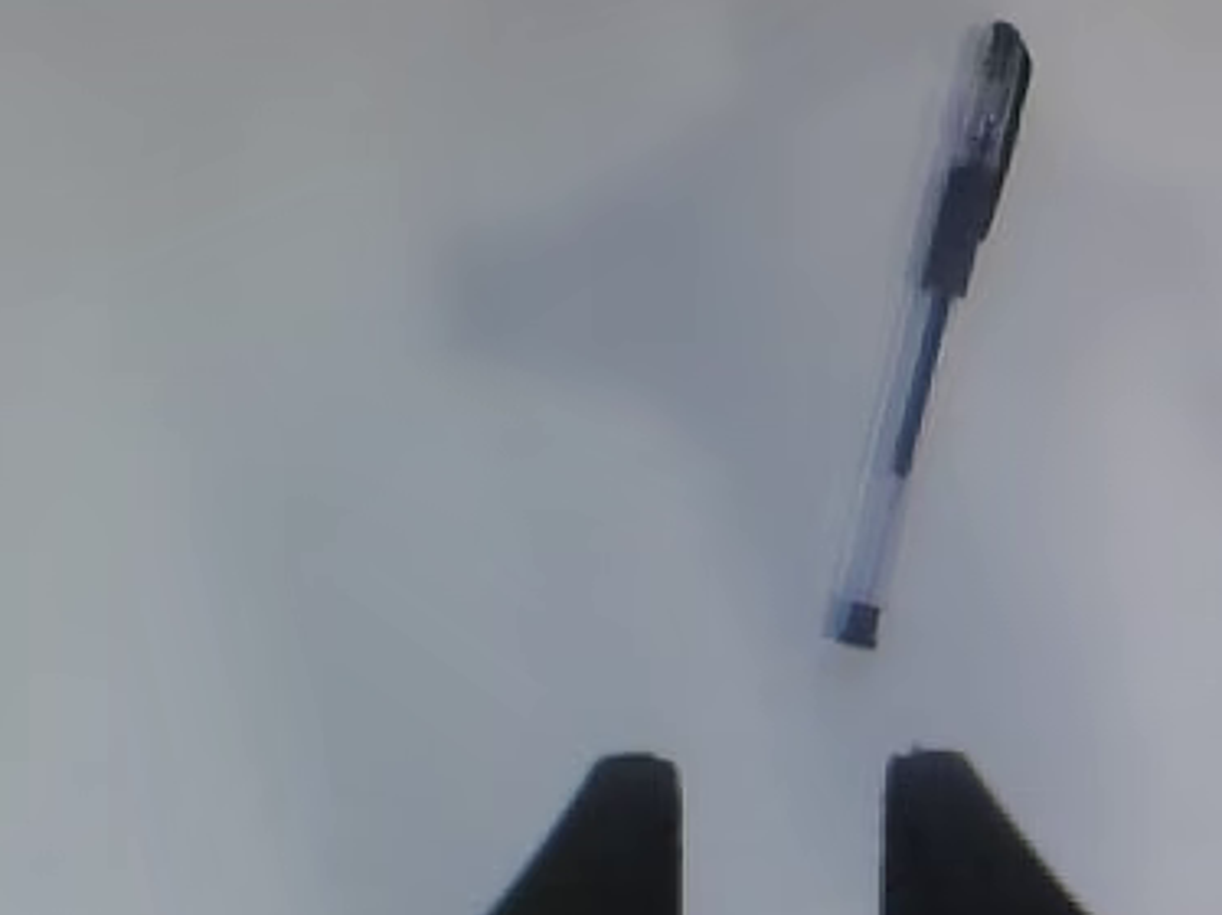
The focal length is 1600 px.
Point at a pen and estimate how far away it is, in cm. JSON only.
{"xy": [998, 83], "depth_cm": 37.1}
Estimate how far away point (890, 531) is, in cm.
35.0
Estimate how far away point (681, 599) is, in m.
0.334
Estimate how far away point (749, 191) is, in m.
0.355
